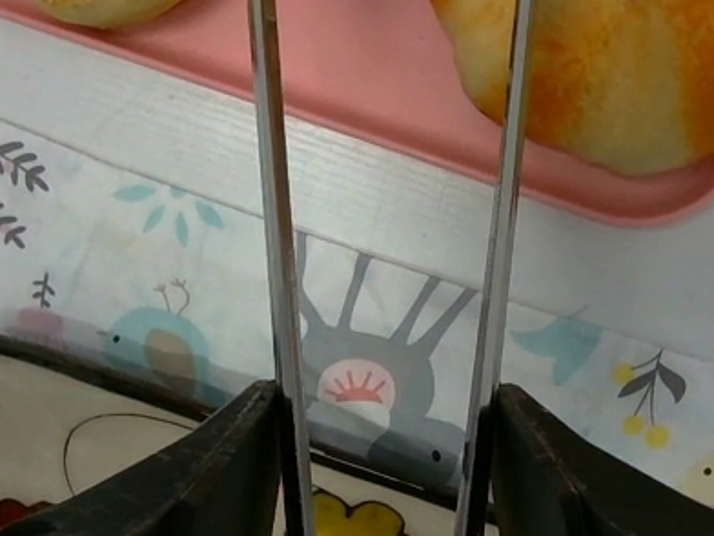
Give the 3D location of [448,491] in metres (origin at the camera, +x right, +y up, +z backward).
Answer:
(0.031, -0.075, -0.237)

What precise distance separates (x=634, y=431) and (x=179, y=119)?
187 mm

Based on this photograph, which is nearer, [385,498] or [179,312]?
[385,498]

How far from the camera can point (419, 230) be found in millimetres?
239

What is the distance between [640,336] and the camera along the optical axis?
0.230m

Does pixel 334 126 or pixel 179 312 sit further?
pixel 179 312

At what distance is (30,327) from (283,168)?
115mm

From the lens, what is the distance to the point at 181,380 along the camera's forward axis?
0.858 feet

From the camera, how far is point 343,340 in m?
0.248

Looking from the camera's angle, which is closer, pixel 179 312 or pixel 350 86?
pixel 350 86

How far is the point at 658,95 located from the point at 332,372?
137mm

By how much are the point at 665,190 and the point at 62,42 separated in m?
0.209

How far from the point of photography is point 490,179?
0.231 m

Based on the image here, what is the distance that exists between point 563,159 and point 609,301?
48 mm

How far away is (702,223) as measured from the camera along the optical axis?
222 millimetres

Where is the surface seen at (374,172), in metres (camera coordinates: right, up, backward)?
(0.006, 0.032, -0.240)

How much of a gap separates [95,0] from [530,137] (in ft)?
0.445

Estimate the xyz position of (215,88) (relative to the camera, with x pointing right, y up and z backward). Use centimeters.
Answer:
(-4.7, 6.0, -24.3)

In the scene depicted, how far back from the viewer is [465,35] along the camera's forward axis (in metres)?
0.202

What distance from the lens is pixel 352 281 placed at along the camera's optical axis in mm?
245

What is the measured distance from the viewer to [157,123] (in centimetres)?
25.2
